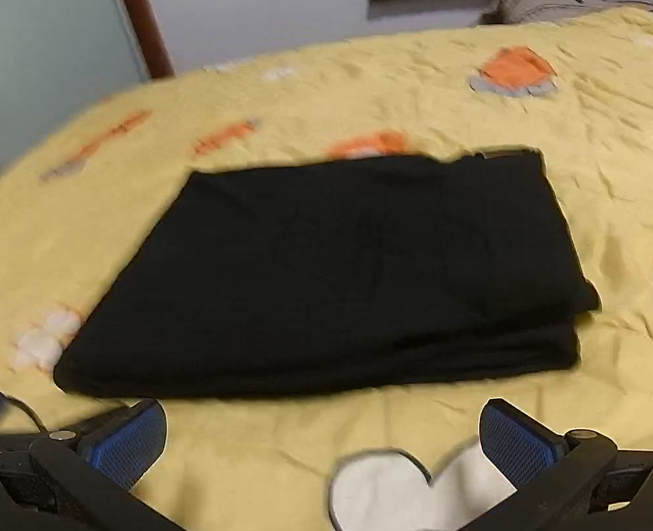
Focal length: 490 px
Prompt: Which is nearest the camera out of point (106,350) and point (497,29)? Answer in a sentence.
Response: I'd say point (106,350).

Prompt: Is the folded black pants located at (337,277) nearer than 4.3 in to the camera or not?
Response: nope

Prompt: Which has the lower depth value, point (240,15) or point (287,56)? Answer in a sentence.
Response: That would be point (287,56).

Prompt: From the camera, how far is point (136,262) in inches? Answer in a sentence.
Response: I'd estimate 12.4 in.

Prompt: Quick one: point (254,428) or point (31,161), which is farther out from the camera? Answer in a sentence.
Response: I'd go with point (31,161).

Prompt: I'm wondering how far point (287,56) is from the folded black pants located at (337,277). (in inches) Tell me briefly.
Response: Around 24.8 in, point to point.

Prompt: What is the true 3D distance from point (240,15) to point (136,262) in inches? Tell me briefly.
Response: 53.5 in or so.

